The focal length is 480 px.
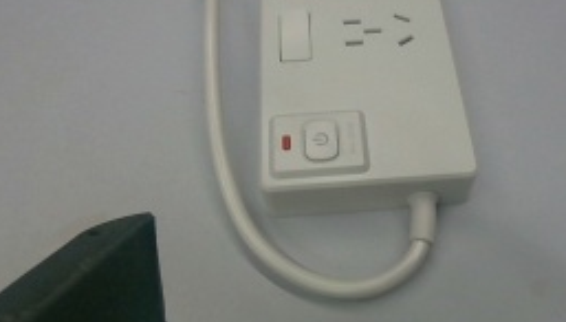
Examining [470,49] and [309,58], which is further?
[470,49]

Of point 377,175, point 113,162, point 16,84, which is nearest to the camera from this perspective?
point 377,175

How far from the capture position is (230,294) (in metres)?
0.191

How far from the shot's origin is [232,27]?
0.266m

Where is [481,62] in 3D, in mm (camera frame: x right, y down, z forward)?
(99, -49, 233)

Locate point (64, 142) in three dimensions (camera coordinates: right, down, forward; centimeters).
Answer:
(-10.1, -0.8, 24.1)

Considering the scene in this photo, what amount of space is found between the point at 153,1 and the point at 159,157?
104 millimetres

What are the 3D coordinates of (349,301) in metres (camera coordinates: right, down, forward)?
(0.026, 0.055, 0.182)

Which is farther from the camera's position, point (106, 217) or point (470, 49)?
point (470, 49)

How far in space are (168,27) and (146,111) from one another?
55mm

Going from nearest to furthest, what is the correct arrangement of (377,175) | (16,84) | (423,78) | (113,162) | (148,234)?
(148,234) < (377,175) < (423,78) < (113,162) < (16,84)

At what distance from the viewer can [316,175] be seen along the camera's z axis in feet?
0.608

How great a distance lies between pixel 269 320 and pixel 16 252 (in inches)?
4.42

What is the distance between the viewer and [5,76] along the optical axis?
0.878ft

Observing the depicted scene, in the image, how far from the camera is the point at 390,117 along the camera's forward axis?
7.64 inches

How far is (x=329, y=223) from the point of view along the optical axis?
0.201 m

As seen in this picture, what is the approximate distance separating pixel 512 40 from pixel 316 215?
0.453 feet

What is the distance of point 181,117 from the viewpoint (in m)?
0.239

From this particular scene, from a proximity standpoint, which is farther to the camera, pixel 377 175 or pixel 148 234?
pixel 377 175

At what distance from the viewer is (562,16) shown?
242 mm

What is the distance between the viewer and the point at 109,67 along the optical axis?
10.33 inches

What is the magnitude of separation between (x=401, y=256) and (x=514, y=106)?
9.4 cm

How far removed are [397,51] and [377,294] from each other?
106mm
